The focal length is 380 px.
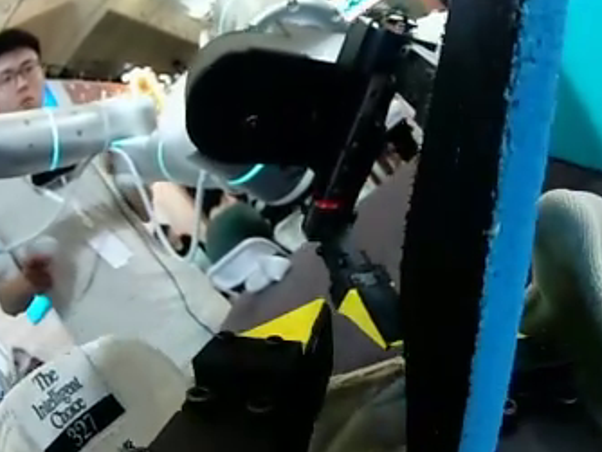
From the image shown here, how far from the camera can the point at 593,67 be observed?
188 millimetres

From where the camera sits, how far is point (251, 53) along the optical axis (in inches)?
6.43

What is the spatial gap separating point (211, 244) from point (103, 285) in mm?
1206

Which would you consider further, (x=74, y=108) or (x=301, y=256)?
(x=301, y=256)

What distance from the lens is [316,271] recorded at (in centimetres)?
64.8

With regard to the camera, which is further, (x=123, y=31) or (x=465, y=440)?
(x=123, y=31)

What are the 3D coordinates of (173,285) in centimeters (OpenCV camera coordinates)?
(-30.2, 14.5, 85.6)

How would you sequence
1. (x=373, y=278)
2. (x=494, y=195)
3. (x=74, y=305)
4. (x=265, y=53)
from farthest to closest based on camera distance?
(x=74, y=305) → (x=373, y=278) → (x=265, y=53) → (x=494, y=195)

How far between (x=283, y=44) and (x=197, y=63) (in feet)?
0.15

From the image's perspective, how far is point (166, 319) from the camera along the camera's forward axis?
2.700 feet

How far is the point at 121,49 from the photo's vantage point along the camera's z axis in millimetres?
5541

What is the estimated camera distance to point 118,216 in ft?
2.75

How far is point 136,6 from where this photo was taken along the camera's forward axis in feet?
16.48

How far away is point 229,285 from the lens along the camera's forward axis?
1873mm

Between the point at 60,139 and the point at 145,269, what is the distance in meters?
0.38

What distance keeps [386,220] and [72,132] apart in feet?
1.82

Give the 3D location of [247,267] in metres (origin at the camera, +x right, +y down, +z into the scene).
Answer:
(-0.256, 0.199, 1.796)

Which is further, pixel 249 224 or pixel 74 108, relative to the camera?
pixel 249 224

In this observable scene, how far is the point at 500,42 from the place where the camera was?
3.6 cm

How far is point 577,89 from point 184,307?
0.85m

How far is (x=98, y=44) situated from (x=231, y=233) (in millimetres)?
5248

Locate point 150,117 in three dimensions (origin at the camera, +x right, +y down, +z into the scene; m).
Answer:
(-0.289, -0.187, 0.653)

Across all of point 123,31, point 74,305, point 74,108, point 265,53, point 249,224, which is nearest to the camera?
point 265,53
